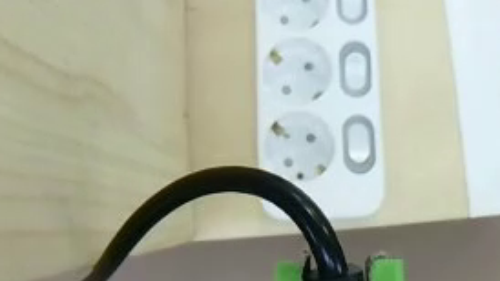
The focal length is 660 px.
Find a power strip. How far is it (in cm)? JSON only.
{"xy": [318, 104], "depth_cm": 36.5}
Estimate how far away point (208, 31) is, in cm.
41.1
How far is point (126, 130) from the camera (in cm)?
26.3
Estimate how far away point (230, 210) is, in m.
0.393
